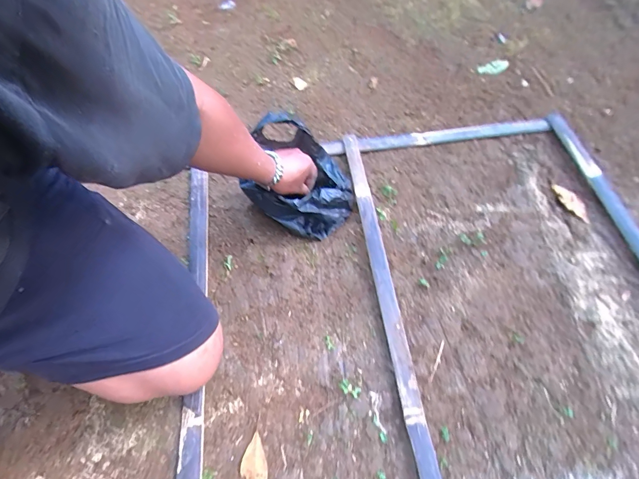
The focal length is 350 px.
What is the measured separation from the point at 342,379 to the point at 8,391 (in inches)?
20.77

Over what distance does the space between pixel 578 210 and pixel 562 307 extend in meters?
0.213

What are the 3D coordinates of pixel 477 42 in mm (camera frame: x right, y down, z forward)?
(426, -534, 942)

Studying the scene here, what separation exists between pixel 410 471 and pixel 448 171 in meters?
0.563

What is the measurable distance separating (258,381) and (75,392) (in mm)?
288

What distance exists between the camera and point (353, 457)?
0.497 m

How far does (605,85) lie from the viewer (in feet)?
2.714

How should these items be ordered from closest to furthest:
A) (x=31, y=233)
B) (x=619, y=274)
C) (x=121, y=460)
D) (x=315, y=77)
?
(x=31, y=233), (x=121, y=460), (x=619, y=274), (x=315, y=77)

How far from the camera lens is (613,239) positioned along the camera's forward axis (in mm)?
651

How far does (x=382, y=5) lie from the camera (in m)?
1.089

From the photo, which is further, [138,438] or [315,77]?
[315,77]

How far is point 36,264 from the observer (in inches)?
13.41

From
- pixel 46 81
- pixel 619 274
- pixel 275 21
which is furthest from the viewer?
pixel 275 21

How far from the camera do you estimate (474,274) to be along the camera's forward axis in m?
0.625

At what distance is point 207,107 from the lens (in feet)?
1.267

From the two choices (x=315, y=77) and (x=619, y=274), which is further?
(x=315, y=77)

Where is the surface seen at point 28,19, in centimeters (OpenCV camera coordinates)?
(-13.1, -9.9, 15.7)

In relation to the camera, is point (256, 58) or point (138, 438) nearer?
point (138, 438)

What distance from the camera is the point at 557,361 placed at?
548mm

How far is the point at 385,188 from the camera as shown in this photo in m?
0.727

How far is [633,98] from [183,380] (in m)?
1.120

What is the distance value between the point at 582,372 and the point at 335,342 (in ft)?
1.269

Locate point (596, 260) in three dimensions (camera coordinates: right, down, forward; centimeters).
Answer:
(49.9, 3.9, 62.6)
